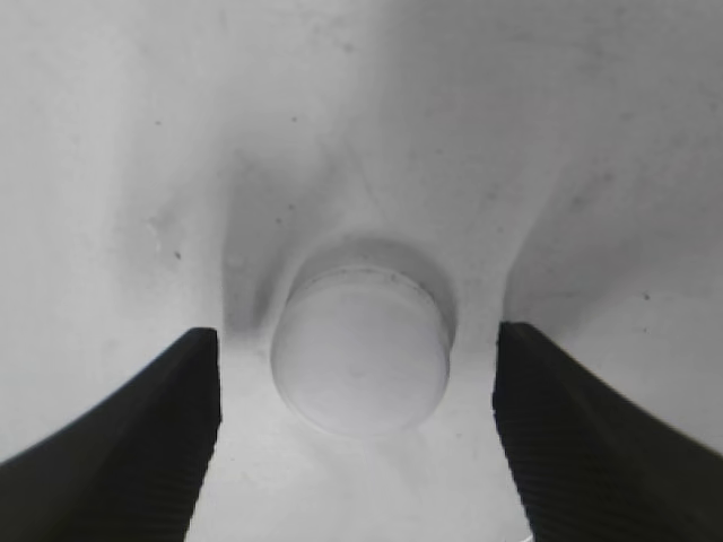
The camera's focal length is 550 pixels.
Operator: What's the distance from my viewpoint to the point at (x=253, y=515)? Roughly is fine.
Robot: I'd estimate 149 millimeters.
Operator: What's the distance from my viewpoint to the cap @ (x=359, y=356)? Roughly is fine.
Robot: I'd estimate 116 millimeters.
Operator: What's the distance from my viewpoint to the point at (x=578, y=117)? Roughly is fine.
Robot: I'd estimate 101 millimeters.
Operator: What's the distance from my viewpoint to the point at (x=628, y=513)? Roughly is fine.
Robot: I'd estimate 67 millimeters.
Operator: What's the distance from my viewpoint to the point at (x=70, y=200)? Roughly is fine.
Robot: I'd estimate 120 millimeters.
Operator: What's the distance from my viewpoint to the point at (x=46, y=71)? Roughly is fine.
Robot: I'd estimate 110 millimeters.
